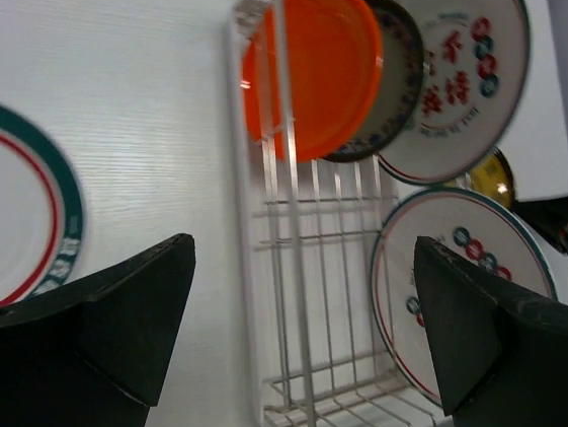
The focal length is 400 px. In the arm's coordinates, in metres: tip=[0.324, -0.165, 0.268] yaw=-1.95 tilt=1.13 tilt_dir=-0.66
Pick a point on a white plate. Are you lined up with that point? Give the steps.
White plate: pixel (462, 218)
Where the gripper would land if lowered vertically: (172, 257)
Gap right in the picture ~ 0.210 m
Gap up in the picture ~ 0.033 m
Picture right, in the arm's axes = (cos(yaw), sin(yaw)) = (cos(-1.95), sin(-1.95)) = (-0.370, -0.929)
Picture up, in the arm's axes = (-sin(yaw), cos(yaw)) = (0.929, -0.370)
Move = gap right * picture right + gap up * picture up = 0.210 * (-0.370, -0.929) + 0.033 * (0.929, -0.370) = (-0.047, -0.207) m
Target = tip + move = (0.324, -0.165) + (-0.047, -0.207) = (0.277, -0.372) m
Distance to move = sqrt((-0.047)**2 + (-0.207)**2) = 0.212 m
Lined up (within 0.02 m)? 0.212 >= 0.02, so no
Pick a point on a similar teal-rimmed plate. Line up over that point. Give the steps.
Similar teal-rimmed plate: pixel (42, 200)
Where the gripper would land if lowered vertically: (172, 257)
Gap right in the picture ~ -0.106 m
Gap up in the picture ~ 0.043 m
Picture right, in the arm's axes = (cos(yaw), sin(yaw)) = (cos(-1.95), sin(-1.95)) = (-0.370, -0.929)
Picture up, in the arm's axes = (-sin(yaw), cos(yaw)) = (0.929, -0.370)
Move = gap right * picture right + gap up * picture up = -0.106 * (-0.370, -0.929) + 0.043 * (0.929, -0.370) = (0.079, 0.083) m
Target = tip + move = (0.324, -0.165) + (0.079, 0.083) = (0.403, -0.082) m
Distance to move = sqrt(0.079**2 + 0.083**2) = 0.115 m
Lined up already (within 0.02 m)? 0.115 >= 0.02, so no
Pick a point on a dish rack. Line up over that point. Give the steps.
Dish rack: pixel (327, 380)
Where the gripper would land if lowered vertically: (172, 257)
Gap right in the picture ~ 0.168 m
Gap up in the picture ~ -0.129 m
Picture right, in the arm's axes = (cos(yaw), sin(yaw)) = (cos(-1.95), sin(-1.95)) = (-0.370, -0.929)
Picture up, in the arm's axes = (-sin(yaw), cos(yaw)) = (0.929, -0.370)
Move = gap right * picture right + gap up * picture up = 0.168 * (-0.370, -0.929) + (-0.129) * (0.929, -0.370) = (-0.182, -0.108) m
Target = tip + move = (0.324, -0.165) + (-0.182, -0.108) = (0.142, -0.273) m
Distance to move = sqrt((-0.182)**2 + (-0.108)**2) = 0.212 m
Lined up already (within 0.02 m)? 0.212 >= 0.02, so no
